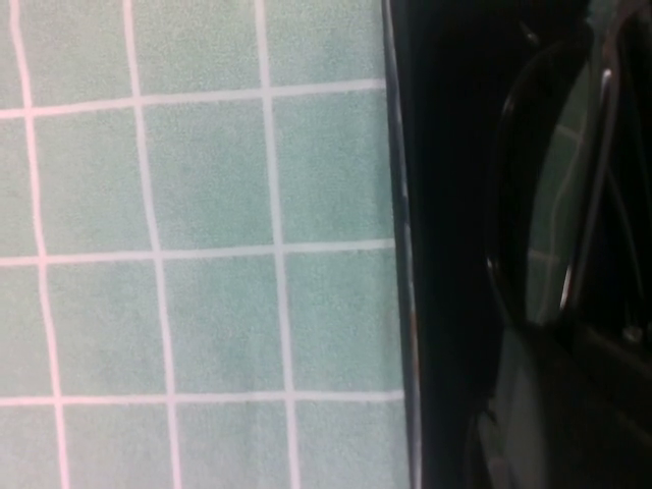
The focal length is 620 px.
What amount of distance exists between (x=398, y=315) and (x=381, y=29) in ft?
0.30

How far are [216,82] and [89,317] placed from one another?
0.301 feet

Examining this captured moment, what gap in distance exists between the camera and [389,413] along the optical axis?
0.683 feet

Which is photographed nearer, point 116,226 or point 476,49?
point 476,49

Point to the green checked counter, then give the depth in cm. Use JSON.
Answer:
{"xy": [205, 256], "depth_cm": 20.9}

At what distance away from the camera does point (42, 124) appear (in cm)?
21.1

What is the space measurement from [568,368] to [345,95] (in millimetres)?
127

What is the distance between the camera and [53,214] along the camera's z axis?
0.21 meters

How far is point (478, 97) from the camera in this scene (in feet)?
0.61

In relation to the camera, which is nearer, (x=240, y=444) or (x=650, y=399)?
(x=650, y=399)

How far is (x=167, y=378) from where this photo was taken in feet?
0.70

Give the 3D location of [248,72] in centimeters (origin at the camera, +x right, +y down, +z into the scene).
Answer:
(-2.5, -6.0, 20.2)

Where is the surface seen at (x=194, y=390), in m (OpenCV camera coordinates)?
(-0.045, 0.046, 0.214)

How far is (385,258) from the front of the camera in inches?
8.00

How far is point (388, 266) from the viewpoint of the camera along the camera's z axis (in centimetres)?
20.3

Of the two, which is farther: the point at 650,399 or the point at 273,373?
the point at 273,373

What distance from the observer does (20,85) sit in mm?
210

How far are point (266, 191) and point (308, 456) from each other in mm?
92

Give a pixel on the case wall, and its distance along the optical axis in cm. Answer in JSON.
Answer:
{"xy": [402, 256], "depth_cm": 20.2}
